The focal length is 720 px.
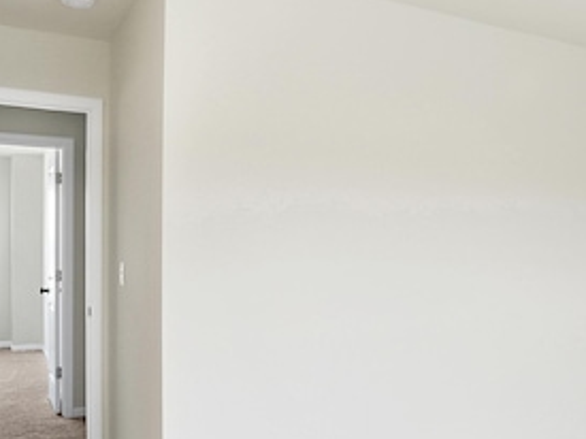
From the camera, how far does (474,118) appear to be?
3.60 metres

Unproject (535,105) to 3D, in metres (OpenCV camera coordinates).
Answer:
(1.31, -0.62, 3.77)

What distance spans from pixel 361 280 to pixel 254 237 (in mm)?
539

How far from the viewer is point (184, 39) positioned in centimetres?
303

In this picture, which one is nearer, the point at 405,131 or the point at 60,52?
the point at 405,131

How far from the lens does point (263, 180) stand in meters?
3.13

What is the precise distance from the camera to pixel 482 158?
3.61 meters

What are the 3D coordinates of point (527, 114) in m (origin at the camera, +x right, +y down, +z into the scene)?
(1.25, -0.57, 3.75)

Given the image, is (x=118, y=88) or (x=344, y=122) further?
(x=118, y=88)

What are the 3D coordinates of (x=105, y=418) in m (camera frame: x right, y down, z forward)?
(-1.03, 1.13, 4.32)

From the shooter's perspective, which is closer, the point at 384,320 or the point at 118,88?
the point at 384,320

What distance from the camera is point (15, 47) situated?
13.8ft

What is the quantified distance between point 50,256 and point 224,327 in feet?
17.1

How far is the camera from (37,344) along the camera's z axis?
32.7 ft

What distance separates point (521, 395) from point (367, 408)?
0.94m

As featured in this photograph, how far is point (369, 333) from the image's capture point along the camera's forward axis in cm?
331

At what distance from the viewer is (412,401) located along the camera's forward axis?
339cm

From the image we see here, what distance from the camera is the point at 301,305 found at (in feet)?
10.4

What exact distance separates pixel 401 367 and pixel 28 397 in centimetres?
440

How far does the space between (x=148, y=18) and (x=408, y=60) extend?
116 cm

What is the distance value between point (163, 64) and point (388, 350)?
61.6 inches
